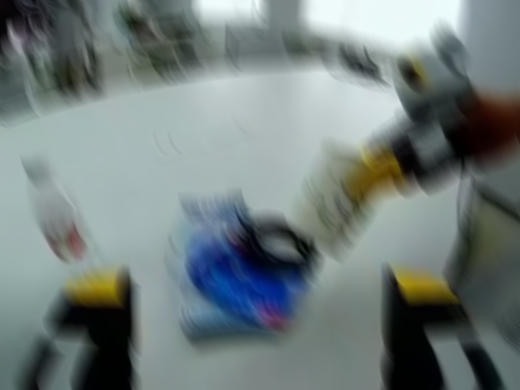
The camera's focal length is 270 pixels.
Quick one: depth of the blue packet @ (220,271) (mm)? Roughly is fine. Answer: The camera is 322 mm from the blue packet @ (220,271).
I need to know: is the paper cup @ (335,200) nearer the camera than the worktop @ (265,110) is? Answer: Yes
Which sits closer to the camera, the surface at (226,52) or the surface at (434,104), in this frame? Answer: The surface at (434,104), I think.
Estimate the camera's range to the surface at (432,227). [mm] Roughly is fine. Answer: 439 mm.
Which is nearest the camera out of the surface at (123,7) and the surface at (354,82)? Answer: Closer: the surface at (354,82)
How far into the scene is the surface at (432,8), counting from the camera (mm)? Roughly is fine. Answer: Estimated at 1564 mm.
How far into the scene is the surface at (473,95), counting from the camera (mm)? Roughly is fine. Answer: 201 mm, roughly.
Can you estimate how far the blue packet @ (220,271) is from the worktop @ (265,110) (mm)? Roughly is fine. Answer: My estimate is 591 mm.
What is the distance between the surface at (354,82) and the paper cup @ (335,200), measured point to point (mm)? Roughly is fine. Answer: ~1289 mm
